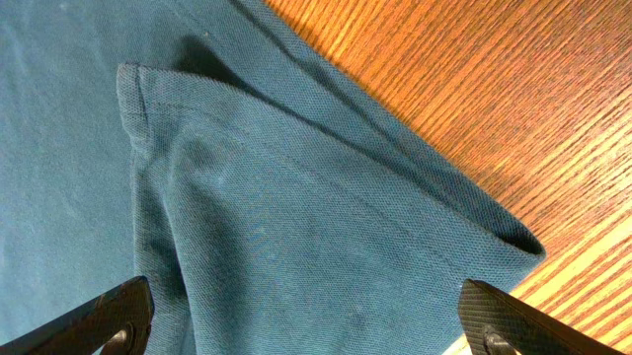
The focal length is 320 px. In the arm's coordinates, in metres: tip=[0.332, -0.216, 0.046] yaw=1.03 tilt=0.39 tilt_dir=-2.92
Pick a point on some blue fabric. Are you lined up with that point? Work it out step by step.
Blue fabric: at (306, 232)
Going straight down, the gripper lands at: (346, 234)
Offset right in the image ≈ -0.020 m
Offset up in the image ≈ 0.000 m
Image right, in the arm's axes = (cos(yaw), sin(yaw)) = (cos(1.03), sin(1.03)) = (0.515, 0.857)
Image up, in the arm's axes = (-sin(yaw), cos(yaw)) = (-0.857, 0.515)
Move = offset right × image right + offset up × image up = -0.020 × (0.515, 0.857) + 0.000 × (-0.857, 0.515) = (-0.010, -0.017) m
Goal = tip + move = (0.332, -0.216) + (-0.010, -0.017) = (0.322, -0.233) m
Length of the move = √((-0.010)² + (-0.017)²) = 0.01972 m
Lined up (within 0.02 m)? 0.01972 < 0.02, so yes
